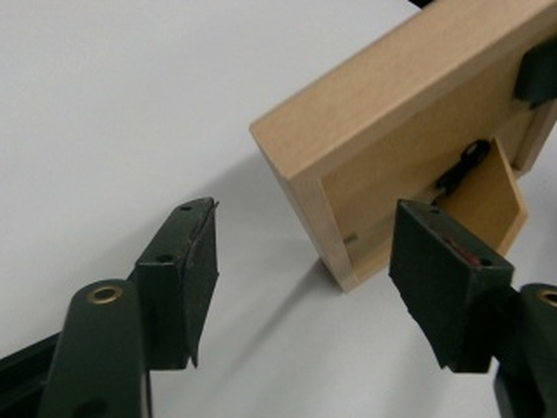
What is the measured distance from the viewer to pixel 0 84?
0.223 metres

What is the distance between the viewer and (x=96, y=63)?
0.253m

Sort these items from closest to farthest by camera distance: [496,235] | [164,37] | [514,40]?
[514,40] → [496,235] → [164,37]

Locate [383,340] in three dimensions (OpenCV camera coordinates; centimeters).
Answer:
(5.6, 7.0, 20.3)

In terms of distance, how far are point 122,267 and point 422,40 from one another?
0.526 ft

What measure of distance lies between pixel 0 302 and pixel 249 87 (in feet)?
0.669

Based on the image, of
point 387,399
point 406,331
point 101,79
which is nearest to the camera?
point 387,399

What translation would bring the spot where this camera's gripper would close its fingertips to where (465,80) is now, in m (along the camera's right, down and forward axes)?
(0.050, -0.046, 0.002)

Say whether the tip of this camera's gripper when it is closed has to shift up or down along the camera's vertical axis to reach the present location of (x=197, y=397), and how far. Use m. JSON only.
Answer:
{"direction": "down", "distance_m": 0.075}

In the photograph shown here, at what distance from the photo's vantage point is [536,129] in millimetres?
181

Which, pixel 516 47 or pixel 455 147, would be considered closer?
pixel 516 47

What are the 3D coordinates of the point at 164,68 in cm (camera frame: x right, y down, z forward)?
(-8.2, -10.1, 26.8)

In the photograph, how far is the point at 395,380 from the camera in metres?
0.193

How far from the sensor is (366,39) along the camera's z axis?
36.9 cm

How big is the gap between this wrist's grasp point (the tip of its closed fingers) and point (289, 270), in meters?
0.099

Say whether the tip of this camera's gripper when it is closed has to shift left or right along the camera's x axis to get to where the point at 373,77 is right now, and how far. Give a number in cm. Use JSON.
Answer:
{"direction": "right", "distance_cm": 2.2}

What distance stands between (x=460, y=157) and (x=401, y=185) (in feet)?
0.101

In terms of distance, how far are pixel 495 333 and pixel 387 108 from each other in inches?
2.54

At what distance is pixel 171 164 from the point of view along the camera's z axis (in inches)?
8.85

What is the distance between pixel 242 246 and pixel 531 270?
7.90 inches

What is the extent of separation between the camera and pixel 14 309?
162 millimetres

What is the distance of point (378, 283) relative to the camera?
22.2 cm

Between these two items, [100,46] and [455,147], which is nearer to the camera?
[455,147]

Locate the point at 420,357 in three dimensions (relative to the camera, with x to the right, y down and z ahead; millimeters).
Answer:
(76, 80, 203)

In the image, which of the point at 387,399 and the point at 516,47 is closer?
the point at 516,47

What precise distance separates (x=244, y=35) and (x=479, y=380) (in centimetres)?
29.7

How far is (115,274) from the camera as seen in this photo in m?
0.182
